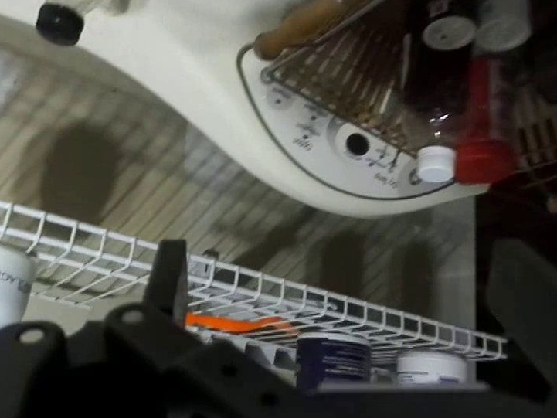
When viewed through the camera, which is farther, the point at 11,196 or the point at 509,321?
the point at 11,196

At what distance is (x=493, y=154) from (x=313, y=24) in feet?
0.649

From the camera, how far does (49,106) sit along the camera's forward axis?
0.734 meters

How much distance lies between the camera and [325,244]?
0.928 meters

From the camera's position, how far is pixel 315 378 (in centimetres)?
61.0

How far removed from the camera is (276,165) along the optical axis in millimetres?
662

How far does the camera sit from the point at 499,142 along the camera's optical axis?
20.32 inches

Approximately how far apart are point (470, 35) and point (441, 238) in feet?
2.117

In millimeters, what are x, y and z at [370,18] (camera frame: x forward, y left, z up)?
(551, -88, 184)

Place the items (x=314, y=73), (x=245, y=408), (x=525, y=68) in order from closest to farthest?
(x=245, y=408) < (x=525, y=68) < (x=314, y=73)

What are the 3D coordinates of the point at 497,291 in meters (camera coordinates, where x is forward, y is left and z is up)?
(0.163, -0.060, -0.023)

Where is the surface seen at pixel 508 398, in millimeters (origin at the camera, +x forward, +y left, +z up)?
(99, -38, -31)

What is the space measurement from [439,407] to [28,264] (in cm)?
42.8

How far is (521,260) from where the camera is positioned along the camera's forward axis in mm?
150

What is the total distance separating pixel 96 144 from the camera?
0.760 m

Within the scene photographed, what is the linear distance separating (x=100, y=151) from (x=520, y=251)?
0.689 metres

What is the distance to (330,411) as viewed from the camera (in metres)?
0.082

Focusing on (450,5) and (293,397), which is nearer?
(293,397)

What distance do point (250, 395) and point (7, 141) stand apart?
2.356 ft

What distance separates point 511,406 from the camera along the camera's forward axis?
3.82 inches

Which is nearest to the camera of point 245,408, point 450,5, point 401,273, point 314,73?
point 245,408

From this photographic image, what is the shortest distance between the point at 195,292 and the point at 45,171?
1.060 feet

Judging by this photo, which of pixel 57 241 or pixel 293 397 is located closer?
pixel 293 397
